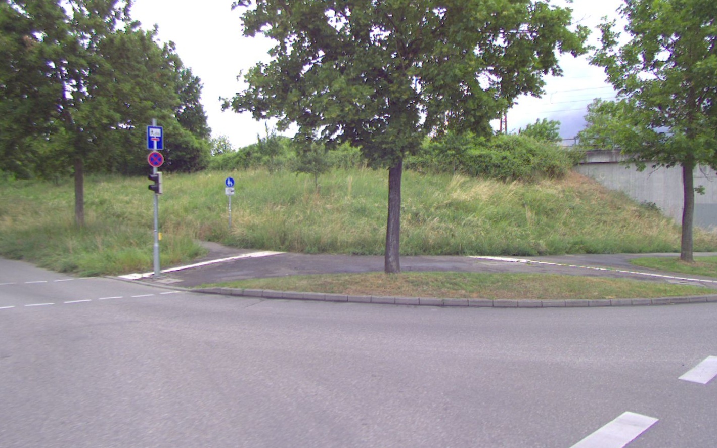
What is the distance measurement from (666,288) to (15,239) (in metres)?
21.8

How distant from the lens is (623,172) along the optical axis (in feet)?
116

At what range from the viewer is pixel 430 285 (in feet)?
38.0

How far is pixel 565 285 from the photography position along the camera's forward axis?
38.8 ft

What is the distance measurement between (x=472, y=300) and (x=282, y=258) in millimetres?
8086

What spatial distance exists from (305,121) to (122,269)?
7.79 m

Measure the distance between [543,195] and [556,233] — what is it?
18.1ft

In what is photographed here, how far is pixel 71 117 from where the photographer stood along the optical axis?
1729cm

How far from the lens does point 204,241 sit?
18.1 meters

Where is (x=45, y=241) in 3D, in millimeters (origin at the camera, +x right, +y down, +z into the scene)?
(-12322, 667, 19163)

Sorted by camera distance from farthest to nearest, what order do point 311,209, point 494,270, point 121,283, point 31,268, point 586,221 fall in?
point 586,221
point 311,209
point 31,268
point 494,270
point 121,283

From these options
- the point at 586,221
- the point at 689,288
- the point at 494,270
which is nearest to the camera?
the point at 689,288

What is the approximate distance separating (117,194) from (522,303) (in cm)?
3320

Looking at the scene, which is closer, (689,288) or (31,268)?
(689,288)

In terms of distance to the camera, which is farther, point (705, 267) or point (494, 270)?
point (705, 267)

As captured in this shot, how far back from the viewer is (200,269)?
1507 cm

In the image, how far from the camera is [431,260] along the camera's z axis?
1695 cm

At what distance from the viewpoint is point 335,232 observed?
62.5 feet

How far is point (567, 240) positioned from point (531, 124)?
142 ft

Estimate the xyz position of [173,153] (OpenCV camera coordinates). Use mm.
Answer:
(-17650, -6419, 46987)

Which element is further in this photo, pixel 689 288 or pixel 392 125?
pixel 689 288

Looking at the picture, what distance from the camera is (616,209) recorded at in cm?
2890

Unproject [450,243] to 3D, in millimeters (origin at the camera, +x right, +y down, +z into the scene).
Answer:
(3493, 725, 19417)
